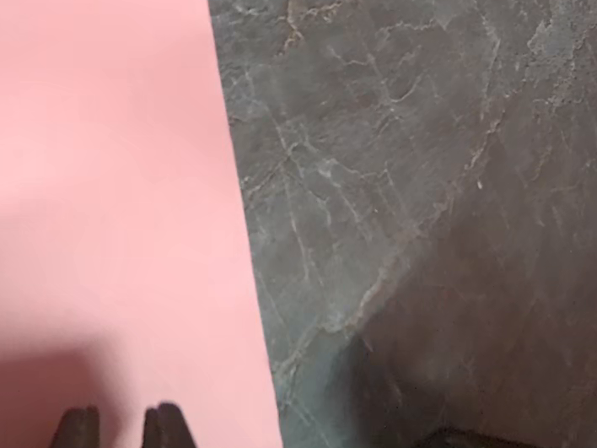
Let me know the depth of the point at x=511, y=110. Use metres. 0.228 metres
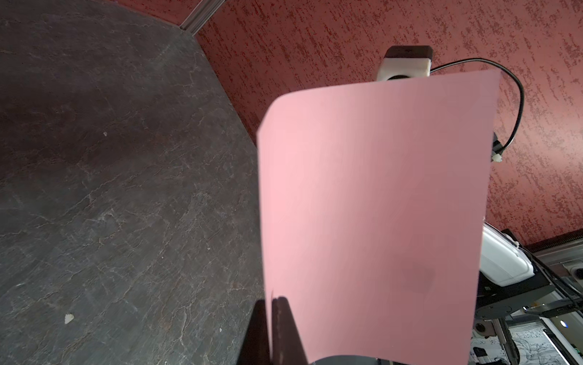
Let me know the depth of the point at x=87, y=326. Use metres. 0.254 metres
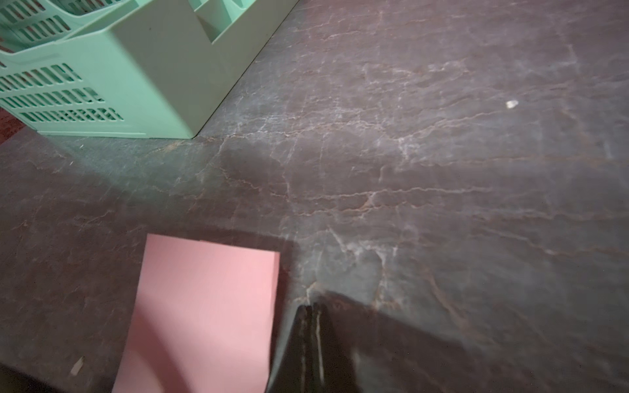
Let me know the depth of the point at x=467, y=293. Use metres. 0.091 metres
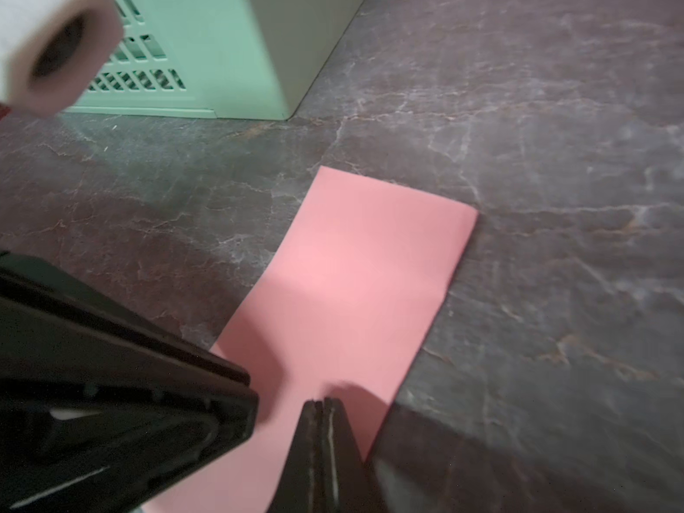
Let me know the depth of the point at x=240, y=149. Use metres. 0.187 metres
